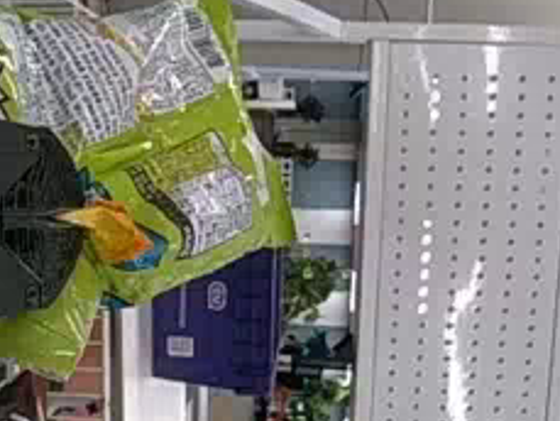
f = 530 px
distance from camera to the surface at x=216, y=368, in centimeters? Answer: 138.0
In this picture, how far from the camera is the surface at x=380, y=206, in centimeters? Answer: 48.4
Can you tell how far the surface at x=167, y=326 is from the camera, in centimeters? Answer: 139.0
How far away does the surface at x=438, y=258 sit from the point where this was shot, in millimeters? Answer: 493
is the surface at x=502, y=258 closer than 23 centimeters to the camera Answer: No.
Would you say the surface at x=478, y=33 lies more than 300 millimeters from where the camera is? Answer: Yes.
